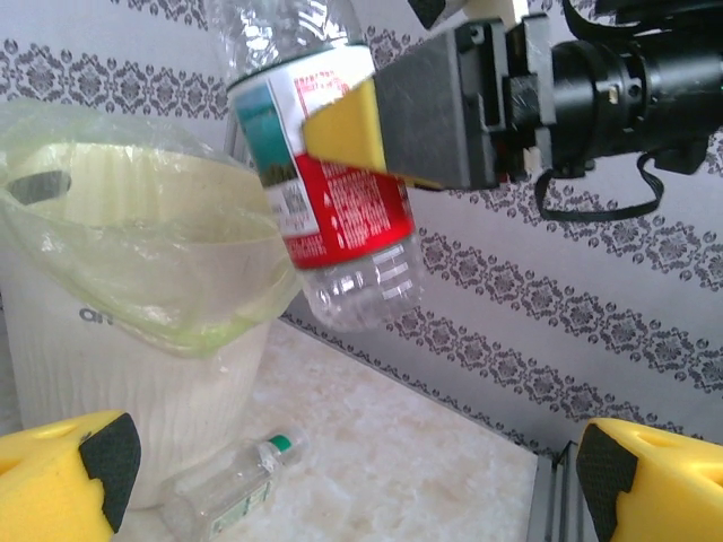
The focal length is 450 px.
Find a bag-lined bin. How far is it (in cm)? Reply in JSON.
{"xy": [80, 373], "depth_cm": 34.2}
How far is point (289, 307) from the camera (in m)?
0.888
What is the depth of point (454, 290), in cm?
72.8
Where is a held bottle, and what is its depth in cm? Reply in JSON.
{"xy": [338, 213], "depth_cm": 19.6}
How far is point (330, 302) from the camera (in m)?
0.210
